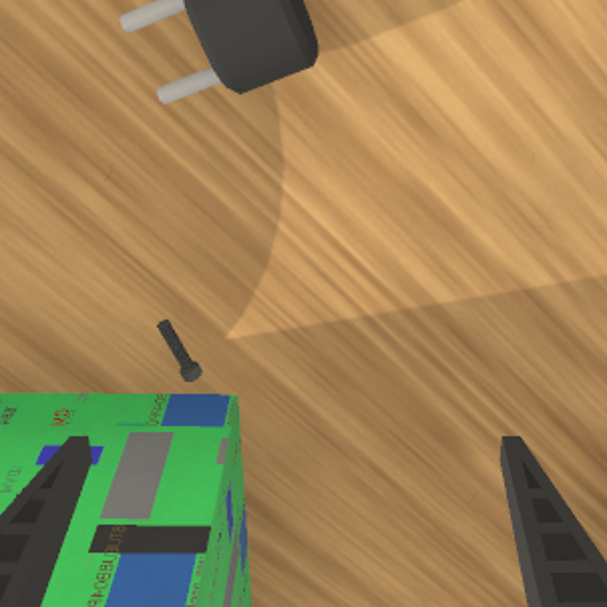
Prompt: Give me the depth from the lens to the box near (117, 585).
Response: 226 millimeters

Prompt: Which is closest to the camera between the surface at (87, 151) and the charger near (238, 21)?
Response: the charger near (238, 21)

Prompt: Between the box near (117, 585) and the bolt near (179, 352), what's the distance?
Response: 75 millimeters

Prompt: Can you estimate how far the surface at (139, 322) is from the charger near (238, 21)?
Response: 106 millimeters

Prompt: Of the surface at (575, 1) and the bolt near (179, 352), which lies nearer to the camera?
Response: the surface at (575, 1)

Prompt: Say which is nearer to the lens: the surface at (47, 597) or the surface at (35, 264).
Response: the surface at (47, 597)

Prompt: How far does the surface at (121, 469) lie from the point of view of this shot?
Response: 262 millimeters

